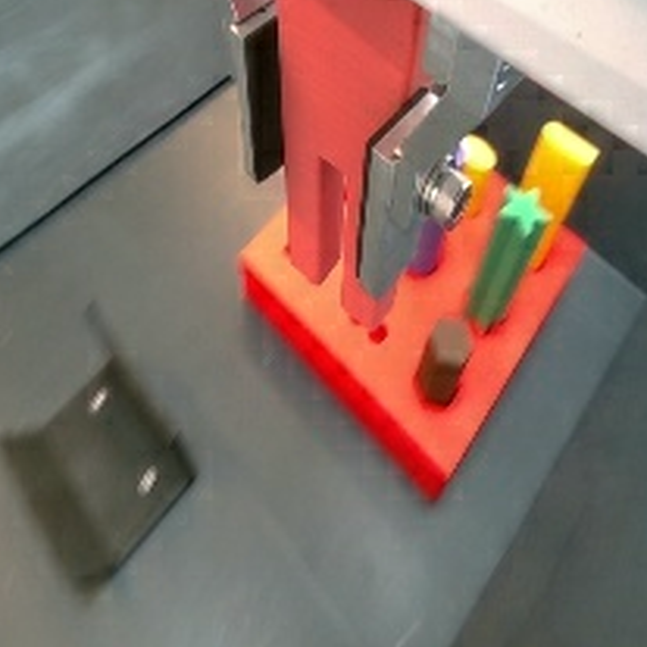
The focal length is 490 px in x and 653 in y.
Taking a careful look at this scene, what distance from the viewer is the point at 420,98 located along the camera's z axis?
0.318 feet

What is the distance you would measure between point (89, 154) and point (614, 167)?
0.548 meters

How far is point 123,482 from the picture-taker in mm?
401

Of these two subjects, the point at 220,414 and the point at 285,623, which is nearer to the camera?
the point at 285,623

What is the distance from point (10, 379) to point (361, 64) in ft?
1.500

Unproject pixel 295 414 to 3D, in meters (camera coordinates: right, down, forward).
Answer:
(-0.025, 0.061, 0.438)

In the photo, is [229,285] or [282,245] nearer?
[282,245]

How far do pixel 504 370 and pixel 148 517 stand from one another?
303 millimetres

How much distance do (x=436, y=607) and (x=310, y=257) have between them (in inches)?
11.47

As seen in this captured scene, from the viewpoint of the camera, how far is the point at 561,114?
492mm

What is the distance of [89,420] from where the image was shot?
0.420m

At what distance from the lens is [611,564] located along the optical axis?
1.110 ft

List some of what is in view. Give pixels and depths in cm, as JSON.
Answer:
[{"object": "board", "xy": [386, 395], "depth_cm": 39.4}, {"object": "post", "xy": [336, 89], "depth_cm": 11.1}]

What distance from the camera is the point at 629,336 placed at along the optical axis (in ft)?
1.574

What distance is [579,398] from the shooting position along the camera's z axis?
1.492 feet

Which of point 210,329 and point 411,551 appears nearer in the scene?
point 411,551

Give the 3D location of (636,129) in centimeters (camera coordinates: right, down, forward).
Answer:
(3.5, -1.6, 5.5)

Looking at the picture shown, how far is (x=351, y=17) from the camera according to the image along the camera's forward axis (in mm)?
97
